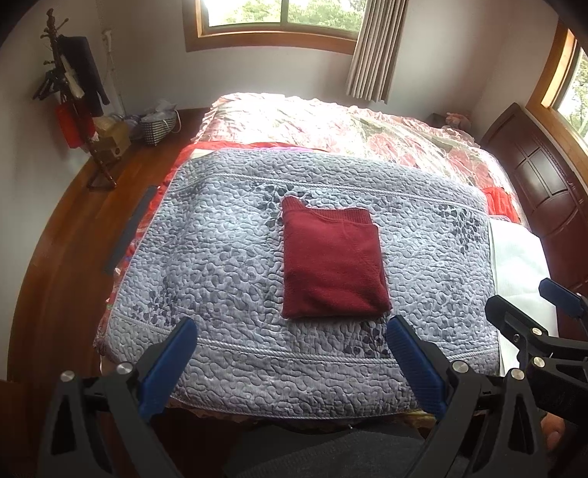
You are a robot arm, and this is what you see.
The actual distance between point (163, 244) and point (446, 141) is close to 1693 millimetres.
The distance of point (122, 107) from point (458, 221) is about 3009 millimetres.
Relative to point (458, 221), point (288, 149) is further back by 161 millimetres.
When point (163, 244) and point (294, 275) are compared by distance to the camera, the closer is point (294, 275).
